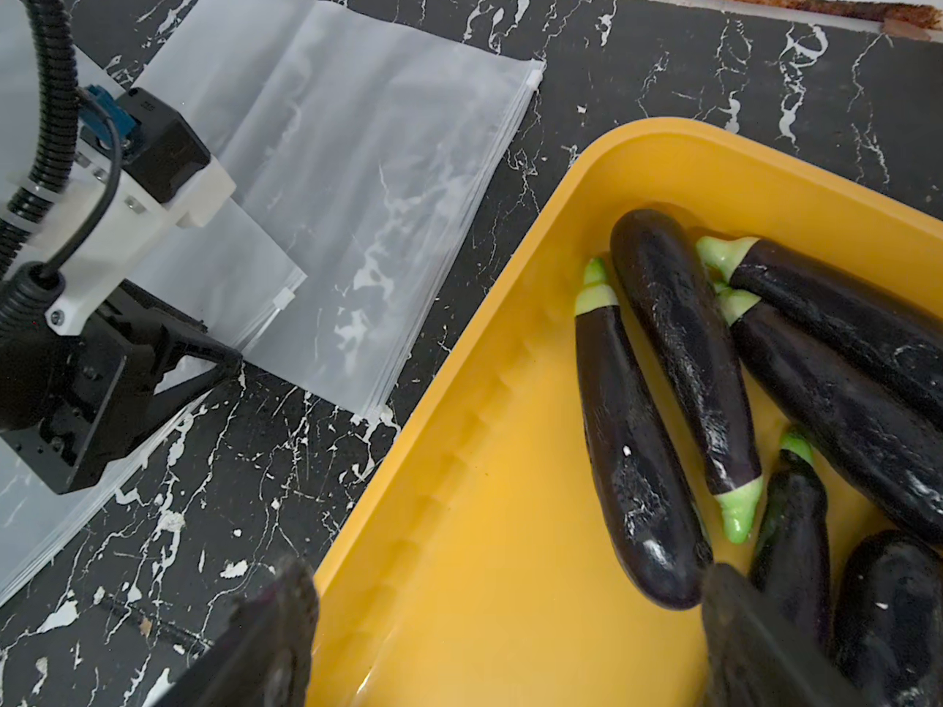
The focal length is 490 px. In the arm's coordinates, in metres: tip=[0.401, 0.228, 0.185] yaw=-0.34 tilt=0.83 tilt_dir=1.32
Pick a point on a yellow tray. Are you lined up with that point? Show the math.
Yellow tray: pixel (512, 397)
Going straight down, the gripper lands at: (545, 543)
Offset right in the picture ≈ -0.016 m
Offset up in the picture ≈ 0.067 m
Picture right, in the arm's axes = (cos(yaw), sin(yaw)) = (cos(-0.34), sin(-0.34)) = (0.943, -0.333)
Picture up, in the arm's axes = (-sin(yaw), cos(yaw)) = (0.333, 0.943)
Move = offset right * picture right + offset up * picture up = -0.016 * (0.943, -0.333) + 0.067 * (0.333, 0.943) = (0.007, 0.069) m
Target = tip + move = (0.401, 0.228) + (0.007, 0.069) = (0.408, 0.297) m
Length of the move = sqrt(0.007^2 + 0.069^2) = 0.069 m
Lined up (within 0.02 m)? 0.069 >= 0.02, so no
